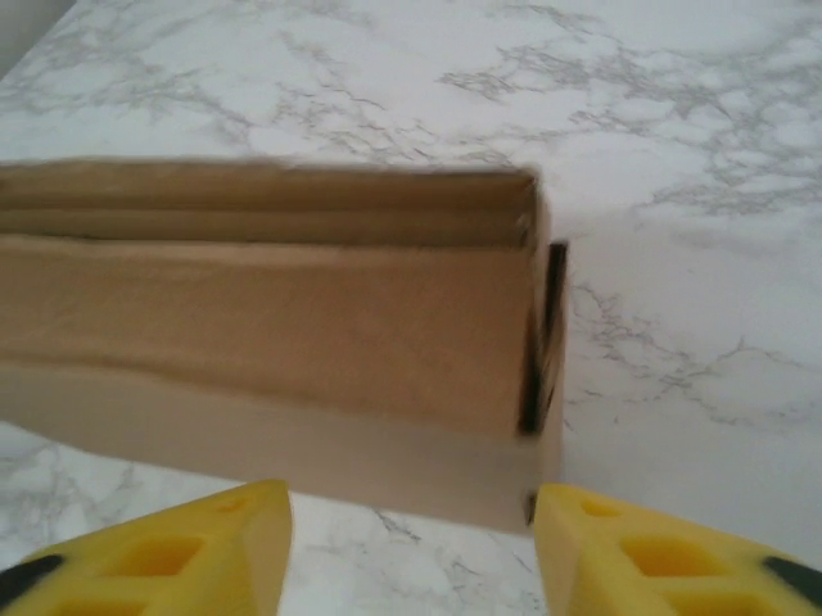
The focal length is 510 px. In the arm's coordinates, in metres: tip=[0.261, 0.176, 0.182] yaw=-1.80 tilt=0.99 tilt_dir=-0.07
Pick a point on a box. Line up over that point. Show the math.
Box: pixel (284, 309)
Where the gripper would land: (498, 571)
Error right in the image ≈ -0.039 m
Error up in the image ≈ 0.053 m
Image right, in the arm's axes = (cos(yaw), sin(yaw)) = (cos(-1.80), sin(-1.80)) = (-0.227, -0.974)
Image up, in the arm's axes = (-sin(yaw), cos(yaw)) = (0.974, -0.227)
Move = error right × image right + error up × image up = -0.039 × (-0.227, -0.974) + 0.053 × (0.974, -0.227) = (0.060, 0.026) m
Target = tip + move = (0.261, 0.176) + (0.060, 0.026) = (0.321, 0.202) m
Length of the move = √(0.060² + 0.026²) = 0.065 m
Lined up to begin with (within 0.02 m)? 0.065 ≥ 0.02, so no
